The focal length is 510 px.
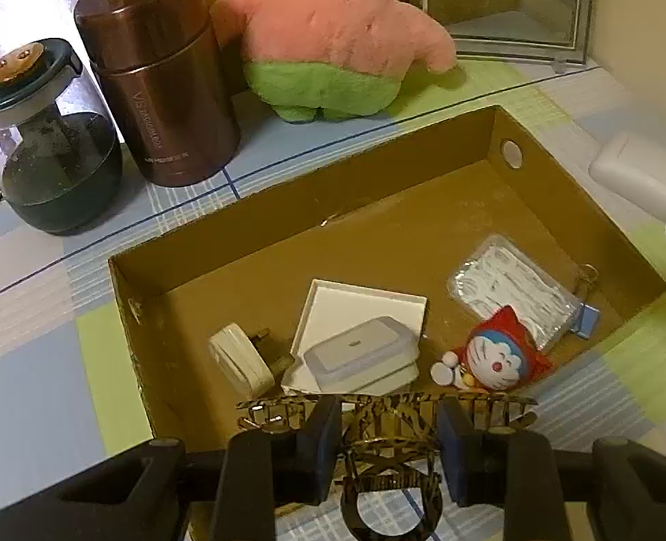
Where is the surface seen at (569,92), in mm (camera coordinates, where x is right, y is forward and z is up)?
(262, 513, 204)

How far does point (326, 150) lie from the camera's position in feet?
1.58

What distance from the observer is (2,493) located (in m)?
0.31

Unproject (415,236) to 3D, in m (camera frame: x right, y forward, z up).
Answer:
(0.066, 0.413, 0.028)

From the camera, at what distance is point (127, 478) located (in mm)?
85

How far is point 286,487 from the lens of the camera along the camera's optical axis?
0.338 ft

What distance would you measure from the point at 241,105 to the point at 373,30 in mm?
179

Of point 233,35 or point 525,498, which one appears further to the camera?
point 233,35

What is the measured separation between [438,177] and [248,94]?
239mm

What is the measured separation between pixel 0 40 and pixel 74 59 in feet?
3.19

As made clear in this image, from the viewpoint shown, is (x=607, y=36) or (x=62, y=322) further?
(x=607, y=36)

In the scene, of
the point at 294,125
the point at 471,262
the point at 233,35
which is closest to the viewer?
the point at 471,262

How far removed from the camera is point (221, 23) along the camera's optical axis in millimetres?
434

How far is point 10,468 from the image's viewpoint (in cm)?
32.2

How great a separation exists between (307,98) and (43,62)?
241mm

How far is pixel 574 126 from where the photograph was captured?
0.48 m

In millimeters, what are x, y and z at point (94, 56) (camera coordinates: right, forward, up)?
(-197, 360, 172)

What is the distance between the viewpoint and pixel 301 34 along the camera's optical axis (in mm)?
413

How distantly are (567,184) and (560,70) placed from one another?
0.859 feet

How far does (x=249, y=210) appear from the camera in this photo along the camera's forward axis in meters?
0.38

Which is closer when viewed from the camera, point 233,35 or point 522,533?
point 522,533

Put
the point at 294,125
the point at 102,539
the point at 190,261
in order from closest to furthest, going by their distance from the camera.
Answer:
the point at 102,539 → the point at 190,261 → the point at 294,125

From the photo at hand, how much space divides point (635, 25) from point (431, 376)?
1.545ft
